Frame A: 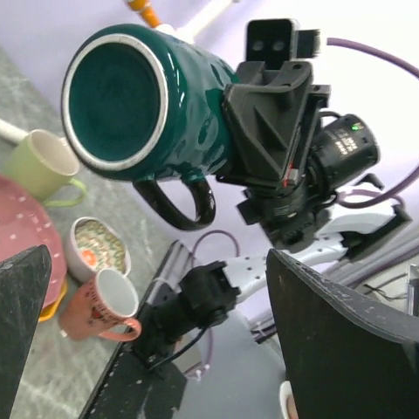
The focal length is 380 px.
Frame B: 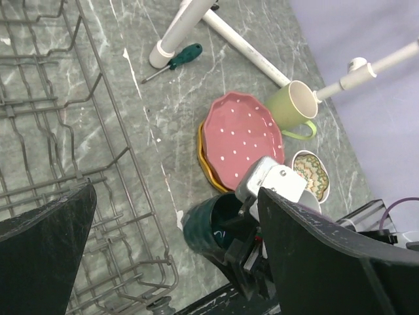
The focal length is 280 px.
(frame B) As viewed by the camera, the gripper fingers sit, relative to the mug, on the left.
